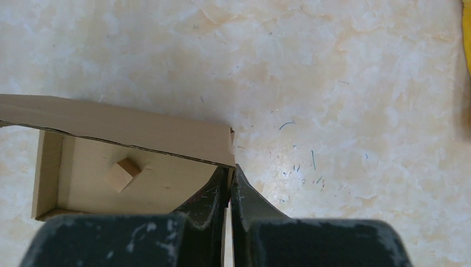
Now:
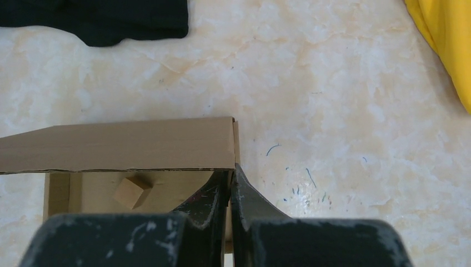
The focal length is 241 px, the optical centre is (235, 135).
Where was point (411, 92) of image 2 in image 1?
[431, 105]
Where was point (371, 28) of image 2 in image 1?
[419, 31]
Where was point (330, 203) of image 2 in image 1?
[323, 186]
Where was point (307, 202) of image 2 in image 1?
[303, 180]
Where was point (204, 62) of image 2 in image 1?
[244, 19]
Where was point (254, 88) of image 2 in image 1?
[286, 61]
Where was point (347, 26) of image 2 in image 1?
[397, 22]
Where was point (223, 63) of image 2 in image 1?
[262, 26]
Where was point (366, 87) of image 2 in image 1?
[391, 89]
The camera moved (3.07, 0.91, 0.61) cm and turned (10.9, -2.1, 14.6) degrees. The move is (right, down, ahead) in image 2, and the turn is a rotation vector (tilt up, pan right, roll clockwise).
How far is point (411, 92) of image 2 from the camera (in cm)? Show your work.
Same point in image 1: (431, 105)
Lens distortion: small
With the camera's turn undone = (431, 105) rotated by (-10.9, 2.1, -14.6) degrees = (433, 101)
Shift in x = 433 - 411 = 22 px
Pixels from centre = 433 - 235 = 198 px
Depth = (focal length · move right - pixels from centre · move ahead) / shift = (241 · 3.07 - 198 · 0.61) / 22 = (739.87 - 120.78) / 22 = 619.09 / 22 = 28.1 cm
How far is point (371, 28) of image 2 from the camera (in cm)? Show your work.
Same point in image 1: (419, 31)
Lens distortion: small
With the camera's turn undone = (419, 31) rotated by (-10.9, 2.1, -14.6) degrees = (393, 39)
Shift in x = 393 - 371 = 22 px
Pixels from centre = 393 - 235 = 158 px
Depth = (focal length · move right - pixels from centre · move ahead) / shift = (241 · 3.07 - 158 · 0.61) / 22 = (739.87 - 96.38) / 22 = 643.49 / 22 = 29.2 cm
